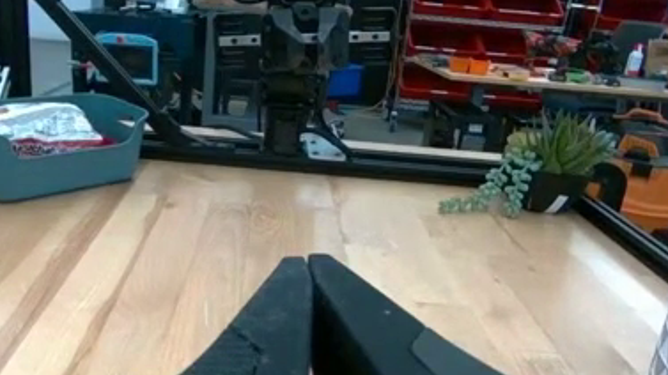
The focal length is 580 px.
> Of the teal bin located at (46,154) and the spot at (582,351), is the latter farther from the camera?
no
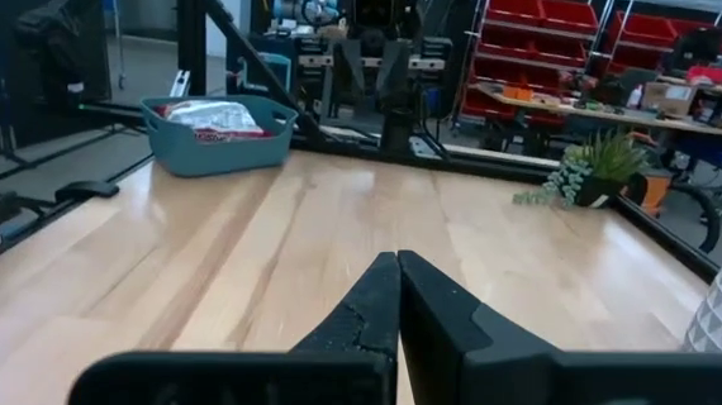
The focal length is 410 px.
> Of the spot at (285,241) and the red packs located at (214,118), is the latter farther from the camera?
yes
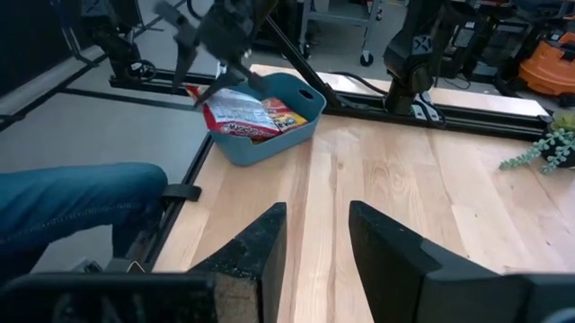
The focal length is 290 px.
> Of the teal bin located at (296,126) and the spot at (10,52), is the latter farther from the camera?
yes
